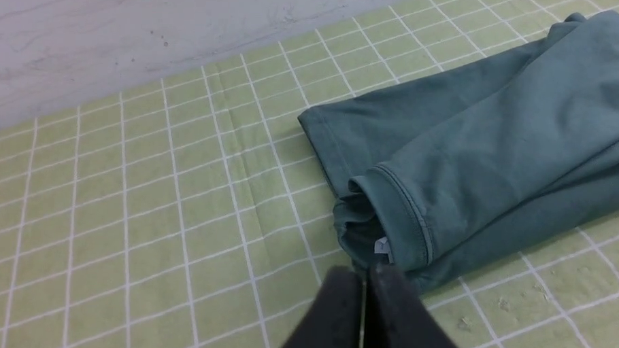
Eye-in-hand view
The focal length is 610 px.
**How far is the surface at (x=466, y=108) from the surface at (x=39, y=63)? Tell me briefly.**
Roughly 475 millimetres.

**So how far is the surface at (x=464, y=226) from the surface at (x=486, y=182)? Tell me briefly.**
Roughly 39 millimetres.

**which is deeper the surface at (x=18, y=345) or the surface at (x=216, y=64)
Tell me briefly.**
The surface at (x=216, y=64) sits farther back.

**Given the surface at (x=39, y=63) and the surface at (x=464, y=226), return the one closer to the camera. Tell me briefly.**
The surface at (x=464, y=226) is closest.

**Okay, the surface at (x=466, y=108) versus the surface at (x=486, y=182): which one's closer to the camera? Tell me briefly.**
It's the surface at (x=486, y=182).

